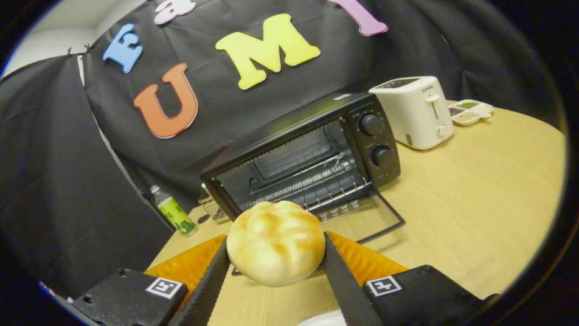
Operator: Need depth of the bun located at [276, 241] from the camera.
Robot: 11.1 cm.
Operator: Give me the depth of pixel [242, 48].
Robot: 65.0 cm.
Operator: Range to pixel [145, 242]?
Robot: 63.7 cm.
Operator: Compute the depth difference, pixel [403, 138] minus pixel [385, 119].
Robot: 14.7 cm.
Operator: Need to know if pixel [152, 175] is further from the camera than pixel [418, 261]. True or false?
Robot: True.
